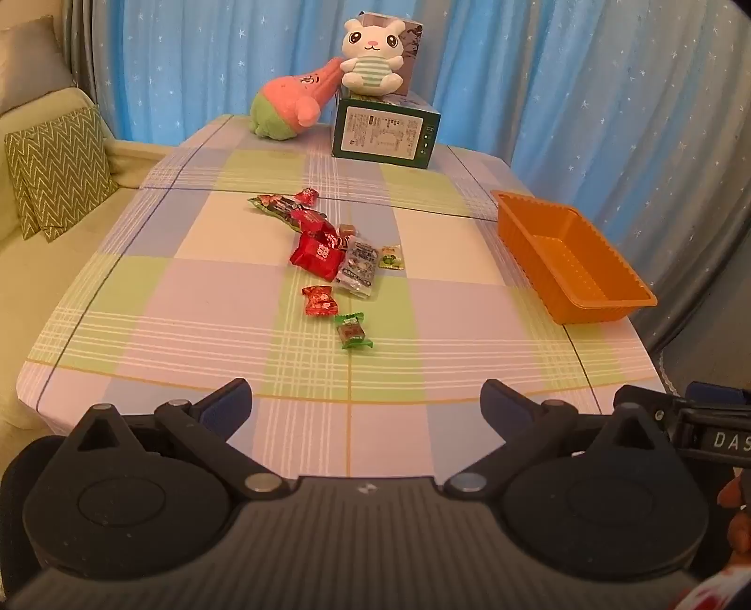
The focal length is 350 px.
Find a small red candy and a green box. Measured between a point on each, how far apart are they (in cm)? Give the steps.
Small red candy: at (322, 303), depth ≈ 36.1 cm
Green box: at (394, 130), depth ≈ 64.4 cm
Difference in the image plane ≈ 35.3 cm
Depth difference = 64.4 - 36.1 = 28.3 cm
Straight-line distance = √(difference in the image plane² + depth difference²) = √(35.3² + 28.3²) = 45.2 cm
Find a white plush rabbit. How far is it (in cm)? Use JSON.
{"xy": [374, 49], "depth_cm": 56.5}
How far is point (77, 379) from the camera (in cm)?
24.8
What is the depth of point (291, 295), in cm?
38.1
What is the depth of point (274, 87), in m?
0.64
